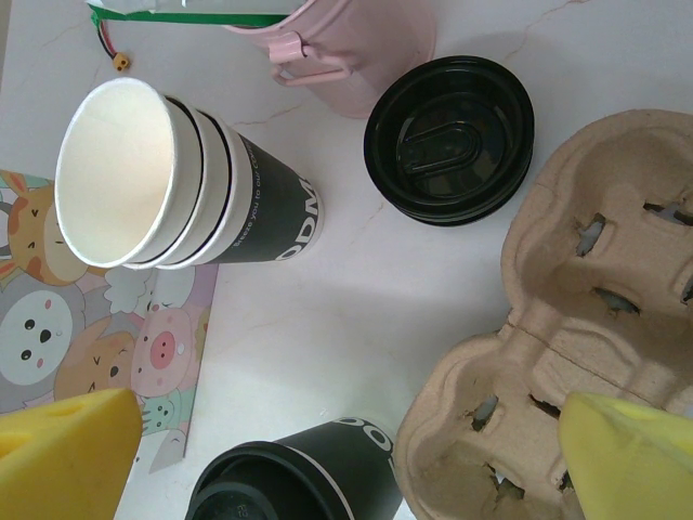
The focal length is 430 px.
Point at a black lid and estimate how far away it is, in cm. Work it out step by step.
Pixel: (448, 145)
Edge pixels: (365, 140), (533, 140)
Span in the image = 533 − 365 = 168 px
Real span ≈ 8.9 cm
Distance from the camera = focal length × real span / span in the image = 430 × 8.9 / 168 = 22.8 cm
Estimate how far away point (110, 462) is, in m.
0.085
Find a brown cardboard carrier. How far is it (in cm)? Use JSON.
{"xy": [598, 324], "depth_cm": 17.6}
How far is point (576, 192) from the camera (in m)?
0.187
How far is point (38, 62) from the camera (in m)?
0.504
